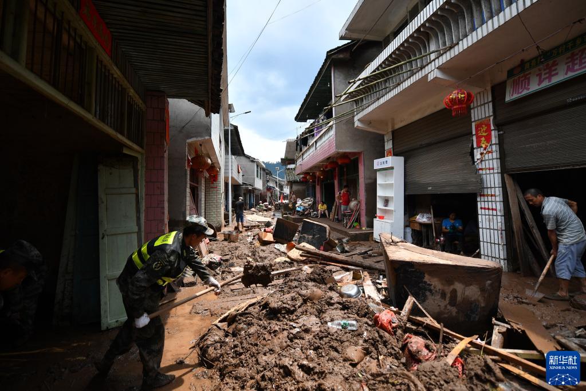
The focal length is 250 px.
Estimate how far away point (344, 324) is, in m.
3.020
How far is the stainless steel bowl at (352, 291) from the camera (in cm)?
410.5
